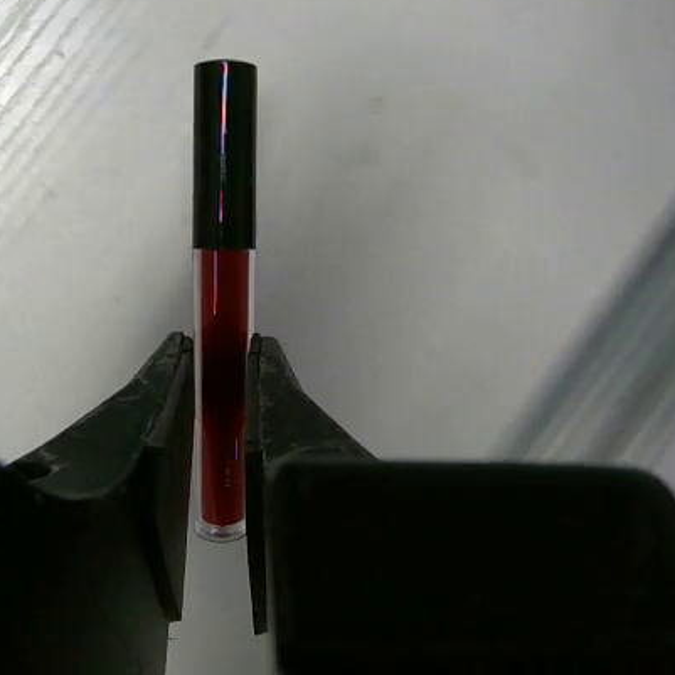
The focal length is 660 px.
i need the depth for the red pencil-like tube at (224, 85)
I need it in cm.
13.1
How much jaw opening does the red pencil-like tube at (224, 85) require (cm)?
1.1
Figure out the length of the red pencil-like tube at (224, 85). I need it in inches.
4.0
